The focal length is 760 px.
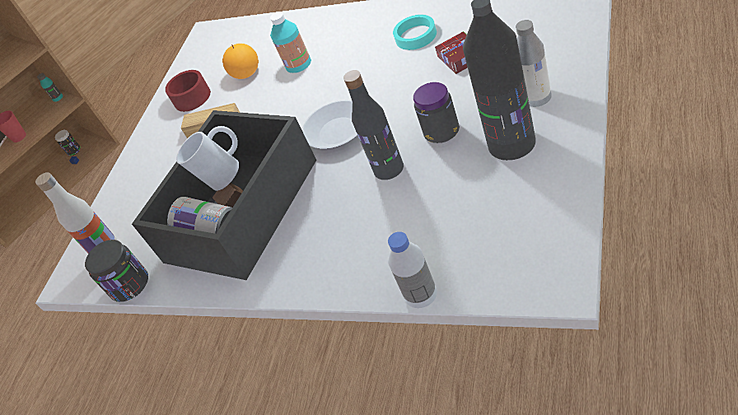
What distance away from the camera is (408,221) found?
1.358m

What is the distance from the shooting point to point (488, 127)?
4.396ft

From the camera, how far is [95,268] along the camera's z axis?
137.5cm

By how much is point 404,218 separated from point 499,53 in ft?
1.109

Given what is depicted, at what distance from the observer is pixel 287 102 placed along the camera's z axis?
1693 millimetres

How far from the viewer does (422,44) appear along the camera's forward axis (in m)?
1.674

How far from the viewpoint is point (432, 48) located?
166.7 cm

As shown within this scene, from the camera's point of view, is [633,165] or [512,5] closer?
[512,5]

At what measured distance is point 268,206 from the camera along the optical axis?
1410 mm

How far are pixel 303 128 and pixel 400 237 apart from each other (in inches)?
20.22

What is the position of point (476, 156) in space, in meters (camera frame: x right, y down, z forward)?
(0.199, -0.095, 1.414)

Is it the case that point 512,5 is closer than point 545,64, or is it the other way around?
point 545,64

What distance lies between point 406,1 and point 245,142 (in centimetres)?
55.2

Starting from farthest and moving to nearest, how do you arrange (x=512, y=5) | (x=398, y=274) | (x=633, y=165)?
(x=633, y=165) > (x=512, y=5) > (x=398, y=274)

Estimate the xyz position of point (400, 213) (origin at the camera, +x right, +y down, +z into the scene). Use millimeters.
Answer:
(57, 11, 1375)

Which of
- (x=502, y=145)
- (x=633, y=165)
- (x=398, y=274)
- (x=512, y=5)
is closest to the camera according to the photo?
(x=398, y=274)

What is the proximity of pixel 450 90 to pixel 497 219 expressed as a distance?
36.9 centimetres

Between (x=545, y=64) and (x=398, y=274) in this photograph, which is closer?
(x=398, y=274)

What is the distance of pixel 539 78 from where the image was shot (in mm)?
1404

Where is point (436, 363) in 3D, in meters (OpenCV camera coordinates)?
(0.186, 0.427, 2.091)

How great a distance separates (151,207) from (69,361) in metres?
1.326

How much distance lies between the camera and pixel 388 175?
1.434m

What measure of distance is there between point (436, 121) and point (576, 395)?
895mm
